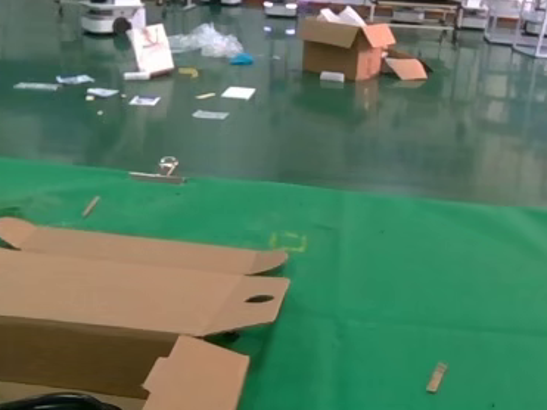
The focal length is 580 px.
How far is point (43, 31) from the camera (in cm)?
470.7
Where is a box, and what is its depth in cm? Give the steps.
Pixel: (342, 49)
Opposite edges: (304, 46), (382, 53)
Size in the image = sqrt((382 - 304)**2 + (53 - 46)**2) = 78 px
True size ~ 56.6 cm
Distance = focal length * true size / size in the image = 580 * 56.6 / 78 = 420.9 cm
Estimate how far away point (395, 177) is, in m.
2.723
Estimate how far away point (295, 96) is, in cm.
371.3
